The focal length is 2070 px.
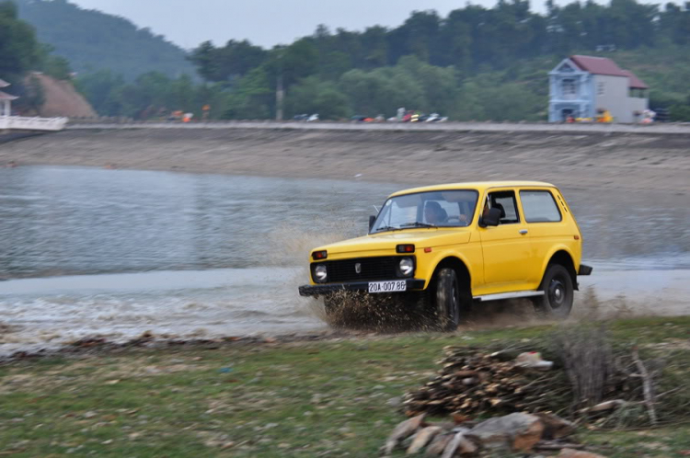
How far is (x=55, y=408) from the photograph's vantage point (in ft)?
48.4

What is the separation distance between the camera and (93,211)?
71625 mm

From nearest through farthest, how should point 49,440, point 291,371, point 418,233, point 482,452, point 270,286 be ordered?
point 482,452 → point 49,440 → point 291,371 → point 418,233 → point 270,286

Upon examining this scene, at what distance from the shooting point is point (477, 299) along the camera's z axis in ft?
73.5

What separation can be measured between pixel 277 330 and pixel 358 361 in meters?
5.88

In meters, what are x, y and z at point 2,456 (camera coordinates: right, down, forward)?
(-2.06, 1.37, 12.44)

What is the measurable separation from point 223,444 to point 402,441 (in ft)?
4.36

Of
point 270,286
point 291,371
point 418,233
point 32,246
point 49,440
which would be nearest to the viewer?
point 49,440

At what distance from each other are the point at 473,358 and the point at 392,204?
9.69 meters

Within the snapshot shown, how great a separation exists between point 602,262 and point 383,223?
1693 cm

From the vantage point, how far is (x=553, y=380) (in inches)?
524

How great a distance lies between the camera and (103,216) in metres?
67.5

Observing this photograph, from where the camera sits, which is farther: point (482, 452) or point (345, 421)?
point (345, 421)

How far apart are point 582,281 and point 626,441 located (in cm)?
2136

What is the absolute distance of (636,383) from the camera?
1320 centimetres

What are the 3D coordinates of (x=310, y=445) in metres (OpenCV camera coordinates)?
(-0.21, 1.31, 12.48)

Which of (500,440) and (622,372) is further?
(622,372)

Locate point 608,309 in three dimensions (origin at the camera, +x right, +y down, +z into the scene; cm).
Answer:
(333, 102, 2609)

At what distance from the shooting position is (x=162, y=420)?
13.9 m

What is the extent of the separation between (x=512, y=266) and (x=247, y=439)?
10877 millimetres

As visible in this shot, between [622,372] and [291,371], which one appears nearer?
[622,372]

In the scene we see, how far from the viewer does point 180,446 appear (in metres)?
12.6

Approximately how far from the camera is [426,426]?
12172 millimetres
